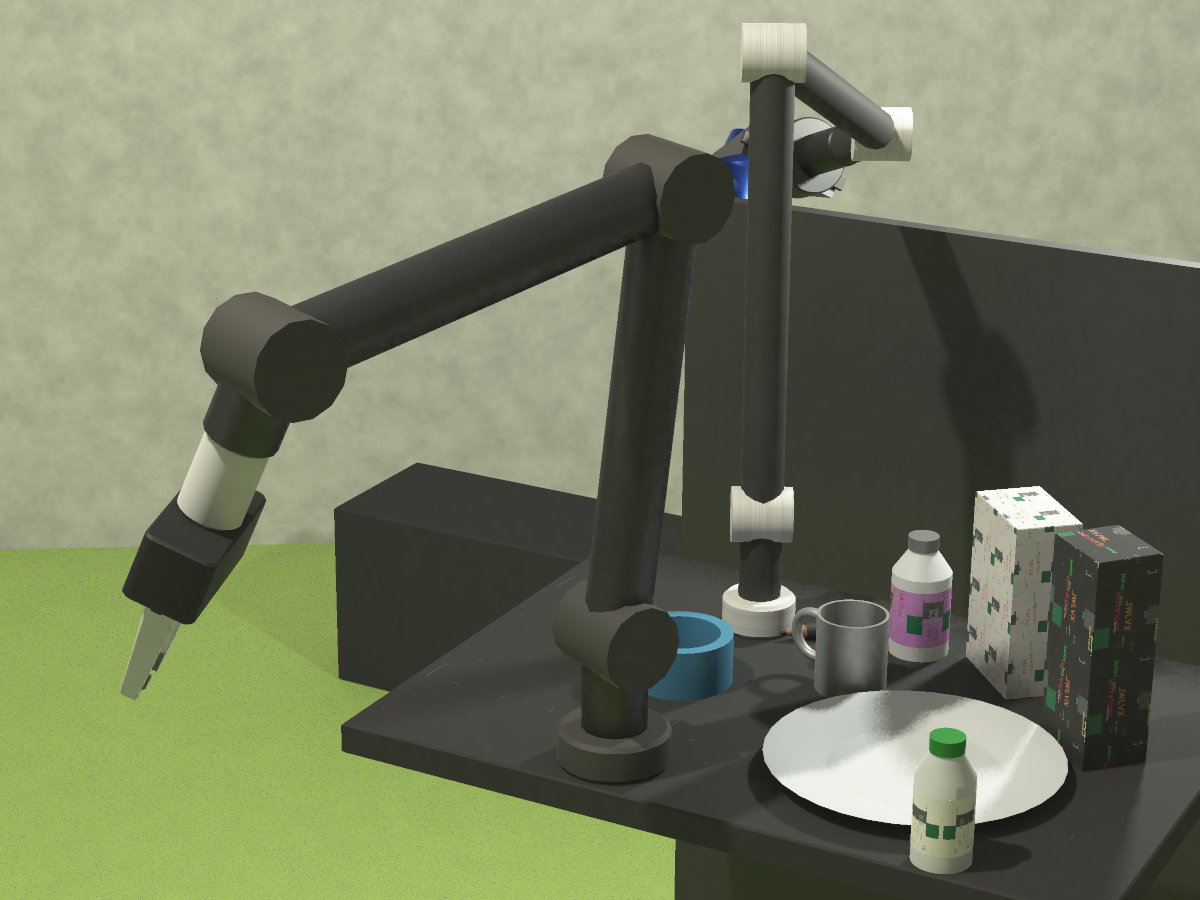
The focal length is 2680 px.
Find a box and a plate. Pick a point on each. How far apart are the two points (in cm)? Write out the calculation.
Box: at (1013, 586), depth ≈ 247.9 cm
Plate: at (890, 739), depth ≈ 242.8 cm
Gap across the image ≈ 18.1 cm
Depth gap = 247.9 − 242.8 = 5.1 cm
Straight-line distance = √(gap across the image² + depth gap²) = √(18.1² + 5.1²) = 18.8 cm
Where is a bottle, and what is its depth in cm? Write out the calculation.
Location: (920, 601)
Edge pixels: (917, 661), (924, 530)
Size in pixels = √((924 − 917)² + (661 − 530)²) = 131 px
Physical size ≈ 12.9 cm
Depth = focal length × physical size / size in pixels = 2680 × 12.9 / 131 = 263.9 cm
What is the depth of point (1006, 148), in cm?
502.9
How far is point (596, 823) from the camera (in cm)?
412.7
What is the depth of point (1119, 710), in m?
2.37
